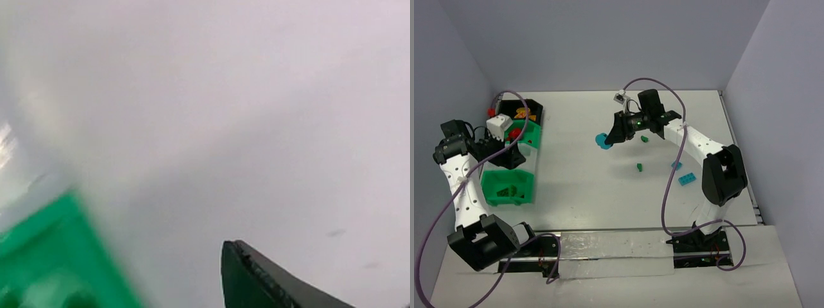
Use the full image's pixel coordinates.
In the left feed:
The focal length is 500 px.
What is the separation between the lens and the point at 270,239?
381mm

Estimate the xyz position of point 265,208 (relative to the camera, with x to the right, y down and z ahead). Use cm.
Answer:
(4.4, 4.2, 38.1)

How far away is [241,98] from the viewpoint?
0.379m

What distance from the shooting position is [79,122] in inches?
13.47

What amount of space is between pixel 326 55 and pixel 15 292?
0.950 feet

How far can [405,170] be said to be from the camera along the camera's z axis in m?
0.417

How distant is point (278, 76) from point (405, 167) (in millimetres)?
127

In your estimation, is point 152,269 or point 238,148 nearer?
point 152,269

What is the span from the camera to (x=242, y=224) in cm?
37.5

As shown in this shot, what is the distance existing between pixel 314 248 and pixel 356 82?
132 millimetres

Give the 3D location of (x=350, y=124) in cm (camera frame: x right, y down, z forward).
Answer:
(11.0, -2.2, 40.4)

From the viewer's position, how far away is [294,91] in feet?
1.286

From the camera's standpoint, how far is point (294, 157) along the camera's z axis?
389 mm

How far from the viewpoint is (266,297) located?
0.337ft

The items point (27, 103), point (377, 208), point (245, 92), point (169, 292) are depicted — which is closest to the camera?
point (27, 103)

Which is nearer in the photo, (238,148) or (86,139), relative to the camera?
(86,139)

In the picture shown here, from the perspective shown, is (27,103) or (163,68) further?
(163,68)

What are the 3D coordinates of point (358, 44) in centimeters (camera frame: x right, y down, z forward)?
(11.7, -8.3, 41.0)

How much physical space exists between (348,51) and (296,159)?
3.72 inches

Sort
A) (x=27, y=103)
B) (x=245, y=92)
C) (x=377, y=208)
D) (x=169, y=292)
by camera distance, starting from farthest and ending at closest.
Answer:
(x=377, y=208) > (x=245, y=92) > (x=169, y=292) > (x=27, y=103)

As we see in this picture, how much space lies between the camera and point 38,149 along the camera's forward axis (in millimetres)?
304

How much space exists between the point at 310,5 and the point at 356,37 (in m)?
0.044

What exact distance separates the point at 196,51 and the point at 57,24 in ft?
0.333
